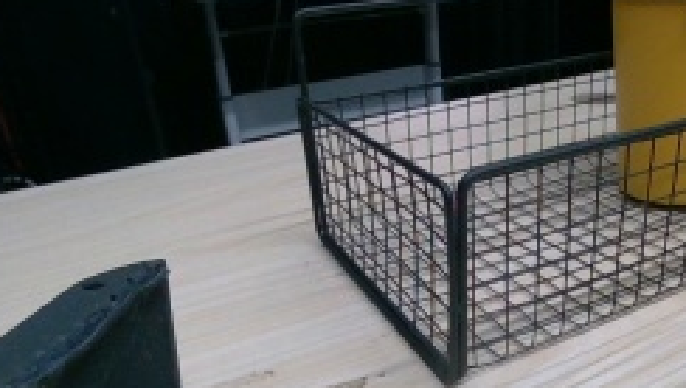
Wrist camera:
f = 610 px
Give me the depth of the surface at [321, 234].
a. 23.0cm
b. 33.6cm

b.

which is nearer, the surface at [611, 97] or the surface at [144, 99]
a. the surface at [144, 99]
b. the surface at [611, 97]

b.

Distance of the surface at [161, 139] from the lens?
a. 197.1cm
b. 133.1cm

a.

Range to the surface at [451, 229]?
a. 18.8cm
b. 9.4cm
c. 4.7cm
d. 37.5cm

a.

